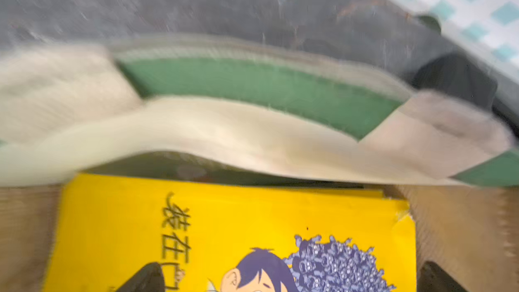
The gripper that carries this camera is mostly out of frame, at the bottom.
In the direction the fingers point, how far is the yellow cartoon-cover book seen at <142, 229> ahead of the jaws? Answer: Approximately 2.1 inches.
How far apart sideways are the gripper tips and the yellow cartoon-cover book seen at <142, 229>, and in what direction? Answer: Left by 3.4 inches.
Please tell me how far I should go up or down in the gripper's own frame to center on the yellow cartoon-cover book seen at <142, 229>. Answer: Down by 1.2 inches.
